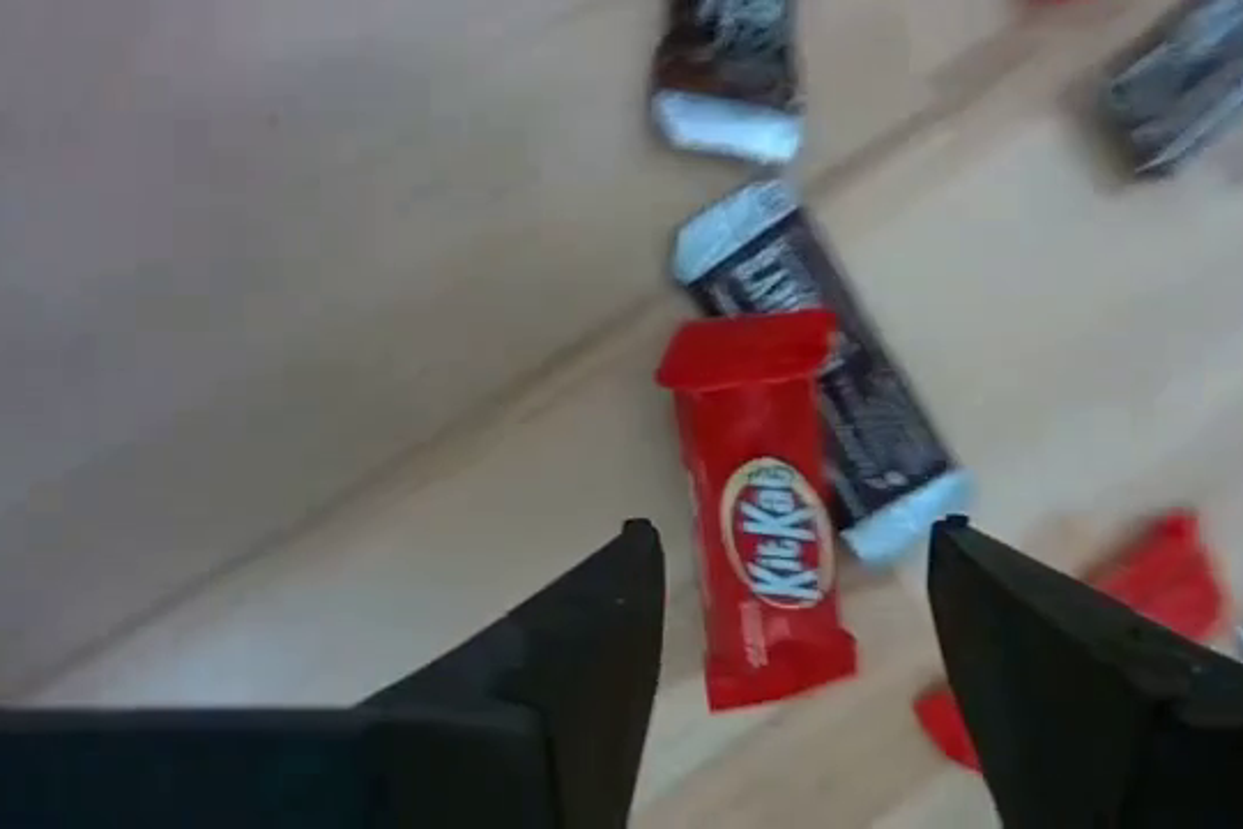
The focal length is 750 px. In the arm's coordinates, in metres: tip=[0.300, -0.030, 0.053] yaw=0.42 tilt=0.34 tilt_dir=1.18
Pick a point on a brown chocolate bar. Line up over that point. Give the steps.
Brown chocolate bar: pixel (728, 100)
Spot straight below the gripper: (723, 488)
Error right in the picture ~ 0.003 m
Error up in the picture ~ 0.080 m
Picture right, in the arm's axes = (cos(yaw), sin(yaw)) = (cos(0.42), sin(0.42)) = (0.913, 0.408)
Picture up, in the arm's axes = (-sin(yaw), cos(yaw)) = (-0.408, 0.913)
Move = error right * picture right + error up * picture up = 0.003 * (0.913, 0.408) + 0.080 * (-0.408, 0.913) = (-0.030, 0.074) m
Goal = tip + move = (0.300, -0.030) + (-0.030, 0.074) = (0.270, 0.044) m
Distance to move = sqrt((-0.030)**2 + 0.074**2) = 0.080 m
Lined up already (within 0.02 m)? 0.080 >= 0.02, so no
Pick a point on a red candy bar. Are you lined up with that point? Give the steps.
Red candy bar: pixel (742, 360)
Spot straight below the gripper: (723, 488)
Error right in the picture ~ 0.004 m
Error up in the picture ~ 0.027 m
Picture right, in the arm's axes = (cos(yaw), sin(yaw)) = (cos(0.42), sin(0.42)) = (0.913, 0.408)
Picture up, in the arm's axes = (-sin(yaw), cos(yaw)) = (-0.408, 0.913)
Move = error right * picture right + error up * picture up = 0.004 * (0.913, 0.408) + 0.027 * (-0.408, 0.913) = (-0.007, 0.026) m
Goal = tip + move = (0.300, -0.030) + (-0.007, 0.026) = (0.293, -0.004) m
Distance to move = sqrt((-0.007)**2 + 0.026**2) = 0.027 m
Lined up (within 0.02 m)? 0.027 >= 0.02, so no
